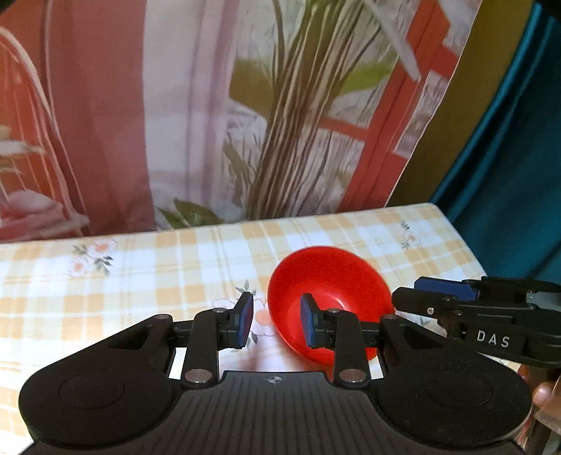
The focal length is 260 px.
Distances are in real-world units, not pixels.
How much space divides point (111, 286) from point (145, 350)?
19.3cm

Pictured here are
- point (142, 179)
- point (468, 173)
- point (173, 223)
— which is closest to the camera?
point (142, 179)

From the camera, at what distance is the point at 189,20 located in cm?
16.4

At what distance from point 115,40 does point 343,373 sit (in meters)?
0.285

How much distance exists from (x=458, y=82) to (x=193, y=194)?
0.481m

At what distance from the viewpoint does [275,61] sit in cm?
21.7

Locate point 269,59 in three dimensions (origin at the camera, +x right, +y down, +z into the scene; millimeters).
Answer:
(-4, -173, 215)

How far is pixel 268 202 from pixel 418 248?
233mm

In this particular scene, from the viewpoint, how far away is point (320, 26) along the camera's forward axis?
19.0 cm

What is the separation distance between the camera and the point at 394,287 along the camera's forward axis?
28.0cm

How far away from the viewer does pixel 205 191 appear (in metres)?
0.334

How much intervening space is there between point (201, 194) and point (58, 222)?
23.2 cm

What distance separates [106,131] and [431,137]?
52.6 cm

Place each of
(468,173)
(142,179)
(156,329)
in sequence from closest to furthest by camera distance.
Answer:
1. (156,329)
2. (142,179)
3. (468,173)

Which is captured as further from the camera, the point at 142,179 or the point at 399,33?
the point at 142,179

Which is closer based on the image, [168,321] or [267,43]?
[168,321]

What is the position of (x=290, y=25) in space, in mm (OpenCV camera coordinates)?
(16, -200, 187)

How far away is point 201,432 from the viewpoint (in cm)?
3.9

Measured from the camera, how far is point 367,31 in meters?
0.197

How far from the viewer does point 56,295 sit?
0.618 ft

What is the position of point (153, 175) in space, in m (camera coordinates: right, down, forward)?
(-0.149, -0.072, 0.291)

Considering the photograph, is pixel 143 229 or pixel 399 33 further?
pixel 143 229

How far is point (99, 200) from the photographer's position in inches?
11.58
